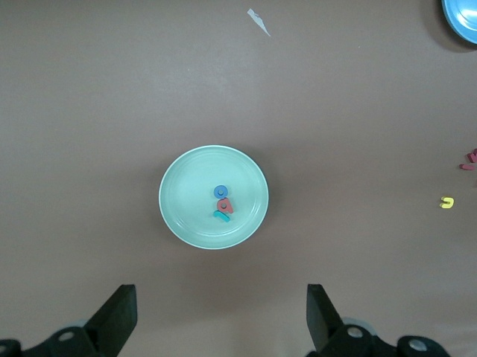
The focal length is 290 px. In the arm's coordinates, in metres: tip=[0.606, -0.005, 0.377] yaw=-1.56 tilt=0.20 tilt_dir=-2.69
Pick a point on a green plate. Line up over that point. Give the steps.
Green plate: pixel (188, 201)
Spot straight below the gripper: (217, 161)
Gap right in the picture ≈ -0.057 m
Gap up in the picture ≈ -0.072 m
Picture right, in the arm's axes = (cos(yaw), sin(yaw)) = (cos(-1.56), sin(-1.56)) = (0.011, -1.000)
Picture up, in the arm's axes = (-sin(yaw), cos(yaw)) = (1.000, 0.011)
Move = gap right × picture right + gap up × picture up = -0.057 × (0.011, -1.000) + (-0.072) × (1.000, 0.011) = (-0.073, 0.056) m
Goal = tip + move = (0.606, -0.005) + (-0.073, 0.056) = (0.533, 0.051) m
Length of the move = √((-0.073)² + 0.056²) = 0.092 m
Lined up already (within 0.02 m)? 0.092 ≥ 0.02, so no
